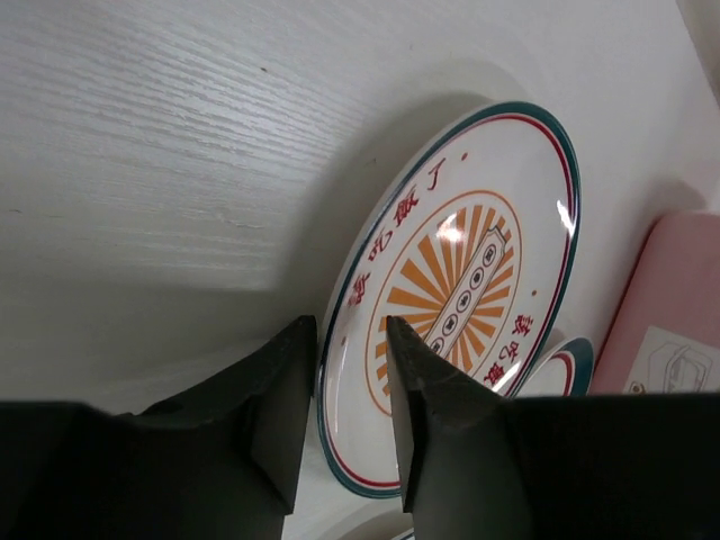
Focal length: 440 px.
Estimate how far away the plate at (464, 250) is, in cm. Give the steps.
Actual size: about 16.8 cm
Opposite edges: (350, 490), (541, 108)
Size in pixels = sqrt((541 - 350)^2 + (490 - 108)^2) = 427 px
Distance = focal length * actual size / size in pixels = 440 * 16.8 / 427 = 17.3 cm
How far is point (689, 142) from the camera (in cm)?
40.1
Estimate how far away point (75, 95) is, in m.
0.085
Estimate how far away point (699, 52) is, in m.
0.333
